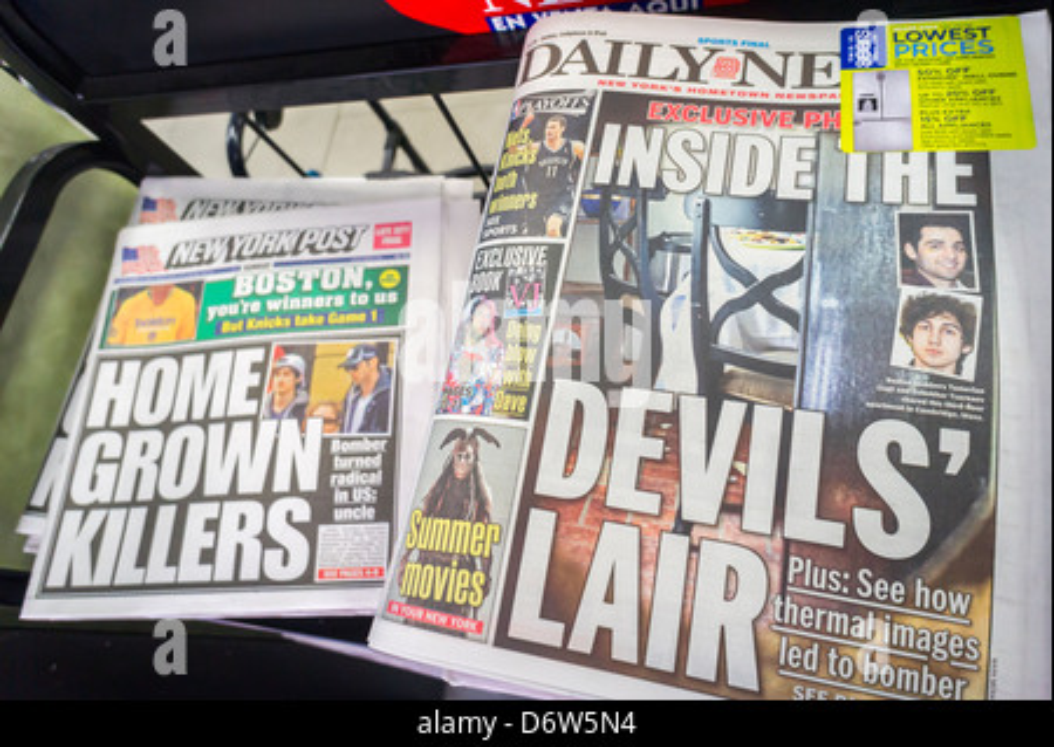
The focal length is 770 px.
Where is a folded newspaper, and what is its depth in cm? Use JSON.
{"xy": [251, 399], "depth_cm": 43.9}
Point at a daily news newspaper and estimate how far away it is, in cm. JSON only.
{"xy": [750, 371], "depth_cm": 34.0}
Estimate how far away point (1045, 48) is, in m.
0.358
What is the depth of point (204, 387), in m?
0.448
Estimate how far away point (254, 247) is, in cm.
48.0
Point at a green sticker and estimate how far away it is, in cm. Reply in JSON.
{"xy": [935, 87], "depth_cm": 36.2}
